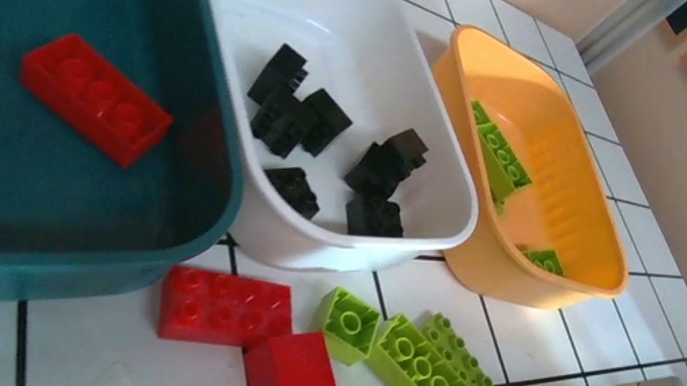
If the robot picked up the dark teal tray near (25, 189), it would carry it to the loose red legos by moving it to the right in the frame.
Looking at the image, the loose red legos is positioned relative to the dark teal tray near (25, 189) in this vertical direction: down.
